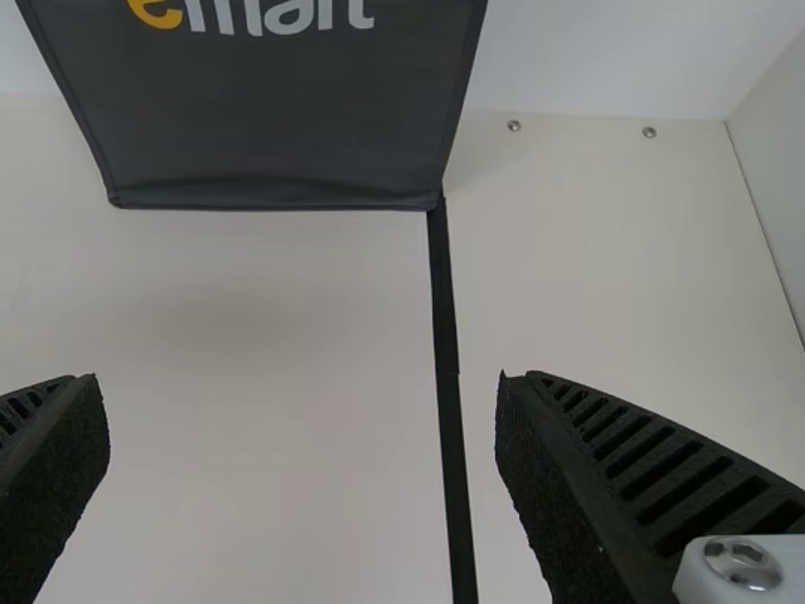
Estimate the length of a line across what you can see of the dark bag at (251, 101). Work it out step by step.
Real size: about 28.8 cm
Edges: (69, 101), (461, 101)
Apparent size = 461 - 69 = 392 px
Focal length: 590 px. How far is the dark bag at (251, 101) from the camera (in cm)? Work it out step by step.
Depth = focal length * real size / apparent size = 590 * 28.8 / 392 = 43.3 cm
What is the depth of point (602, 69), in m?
0.555
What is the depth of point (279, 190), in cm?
51.2
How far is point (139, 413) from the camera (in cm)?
44.6
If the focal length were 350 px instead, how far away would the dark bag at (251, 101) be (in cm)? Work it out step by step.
Depth = focal length * real size / apparent size = 350 * 28.8 / 392 = 25.7 cm
